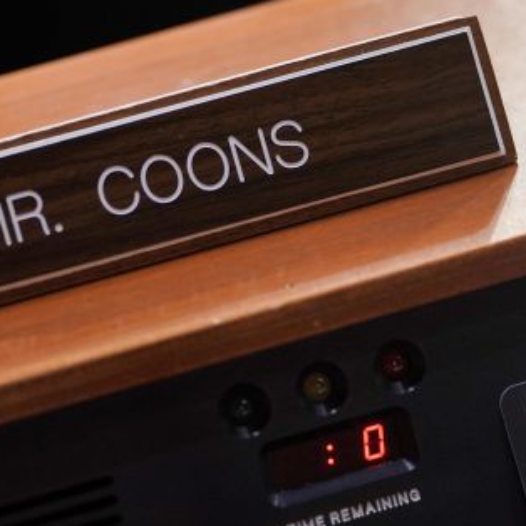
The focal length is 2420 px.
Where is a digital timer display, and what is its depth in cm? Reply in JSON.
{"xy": [339, 451], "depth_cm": 90.3}
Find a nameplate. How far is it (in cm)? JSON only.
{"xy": [123, 193], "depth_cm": 88.3}
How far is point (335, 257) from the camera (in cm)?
87.4
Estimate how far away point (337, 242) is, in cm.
88.6
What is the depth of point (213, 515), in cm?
89.2
